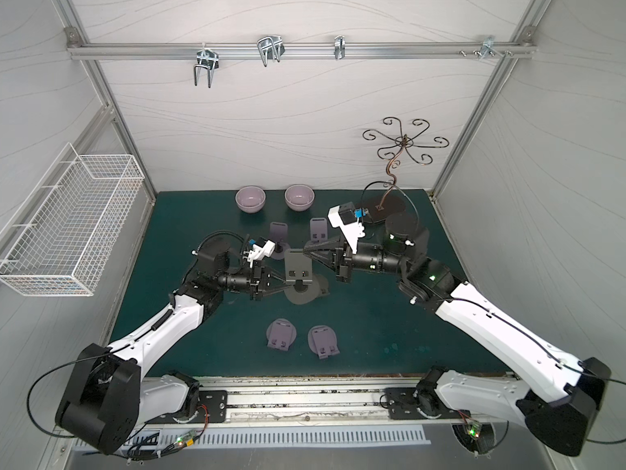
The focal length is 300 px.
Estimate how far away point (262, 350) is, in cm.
83.4
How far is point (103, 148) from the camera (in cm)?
96.1
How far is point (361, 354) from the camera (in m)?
0.83
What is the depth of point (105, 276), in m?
0.64
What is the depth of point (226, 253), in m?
0.64
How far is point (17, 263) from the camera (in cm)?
59.5
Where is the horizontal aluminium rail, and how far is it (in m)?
(74, 50), 0.782 m
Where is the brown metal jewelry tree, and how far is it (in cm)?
(383, 207), 116.6 cm
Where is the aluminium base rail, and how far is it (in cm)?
(255, 402), 76.4 cm
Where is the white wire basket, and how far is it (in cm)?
(63, 235), 70.4 cm
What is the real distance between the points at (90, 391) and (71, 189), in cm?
51.9
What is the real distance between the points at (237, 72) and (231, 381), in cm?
88.7
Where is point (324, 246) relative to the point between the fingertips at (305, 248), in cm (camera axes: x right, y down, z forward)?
3.6, -0.6, -3.3
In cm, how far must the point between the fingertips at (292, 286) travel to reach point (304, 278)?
6.5
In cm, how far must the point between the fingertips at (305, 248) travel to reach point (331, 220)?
10.4
